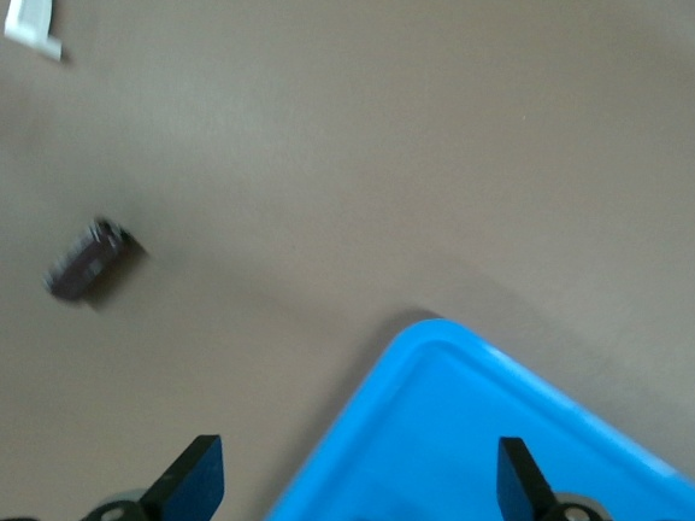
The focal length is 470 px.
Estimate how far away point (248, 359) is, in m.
0.354
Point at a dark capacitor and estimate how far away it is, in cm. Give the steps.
Position in the image: (86, 259)
Edge pixels: (56, 296), (118, 226)
Size in the image = √((118 − 56)² + (296 − 226)²) = 94 px
Real size ≈ 6.5 cm
Depth = focal length × real size ÷ size in the image = 470 × 6.5 ÷ 94 = 32.5 cm
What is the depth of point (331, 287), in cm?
35.1
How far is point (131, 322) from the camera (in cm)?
35.6
